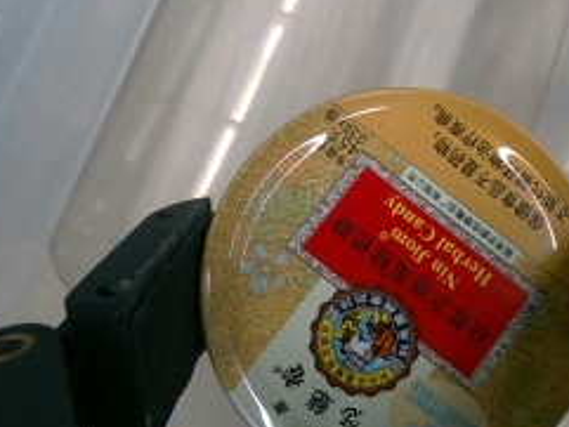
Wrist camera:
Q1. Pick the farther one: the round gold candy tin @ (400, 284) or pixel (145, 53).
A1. Pixel (145, 53)

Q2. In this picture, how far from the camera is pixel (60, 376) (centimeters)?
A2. Approximately 6.2 cm

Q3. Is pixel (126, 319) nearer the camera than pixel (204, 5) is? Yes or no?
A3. Yes

